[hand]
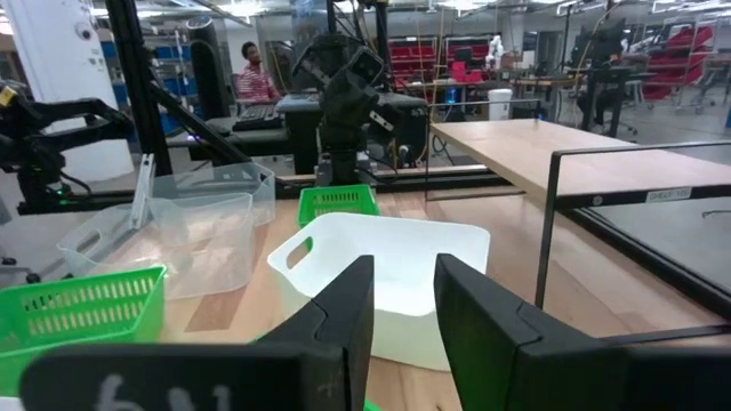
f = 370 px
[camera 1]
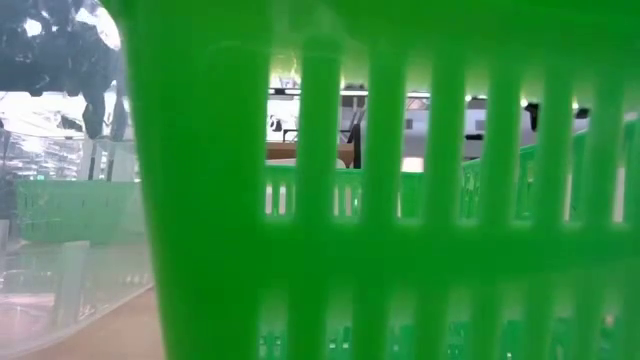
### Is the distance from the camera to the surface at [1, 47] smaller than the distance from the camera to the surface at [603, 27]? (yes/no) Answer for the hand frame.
Yes

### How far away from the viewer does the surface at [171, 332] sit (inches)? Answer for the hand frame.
About 14.0 inches

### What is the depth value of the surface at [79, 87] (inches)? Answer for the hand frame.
About 85.4 inches

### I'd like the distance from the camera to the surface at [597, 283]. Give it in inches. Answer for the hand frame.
About 16.4 inches

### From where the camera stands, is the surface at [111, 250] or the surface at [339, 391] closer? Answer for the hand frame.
The surface at [339, 391]

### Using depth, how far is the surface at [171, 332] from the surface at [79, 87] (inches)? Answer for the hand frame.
About 98.9 inches

